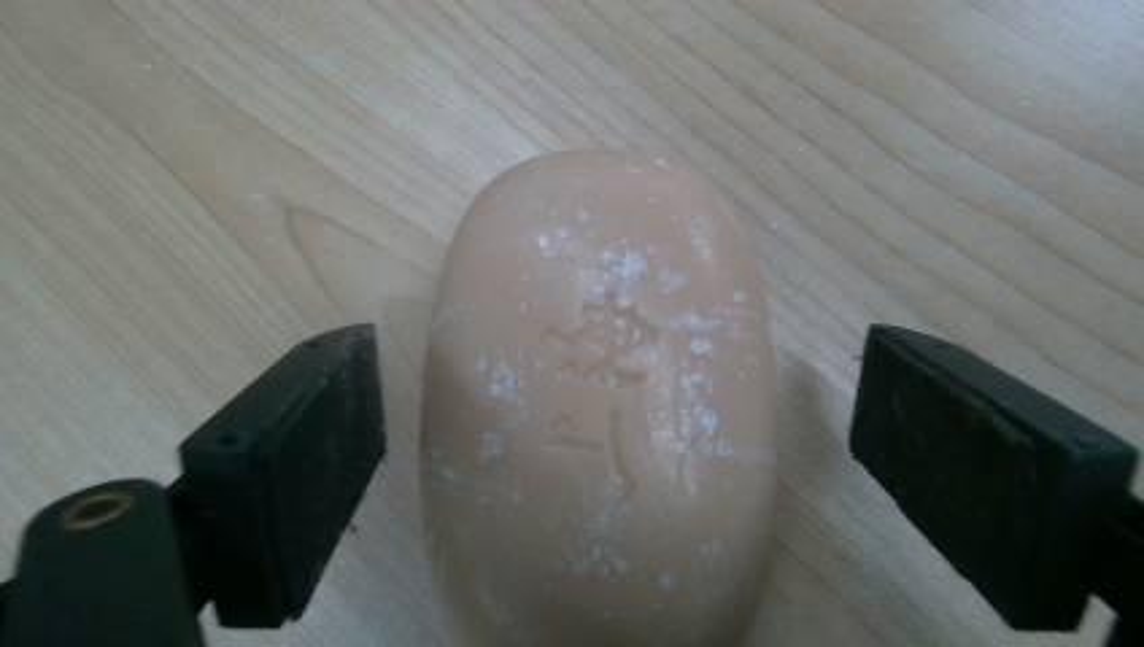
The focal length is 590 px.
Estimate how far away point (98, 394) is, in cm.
11.9
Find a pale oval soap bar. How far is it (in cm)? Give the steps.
Position in the image: (597, 411)
Edge pixels: (424, 398), (773, 398)
Size in the image = 773 - 424 = 349 px
Real size ~ 5.3 cm
Distance = focal length * real size / size in the image = 590 * 5.3 / 349 = 9.0 cm
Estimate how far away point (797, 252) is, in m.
0.12
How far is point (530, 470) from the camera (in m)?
0.08
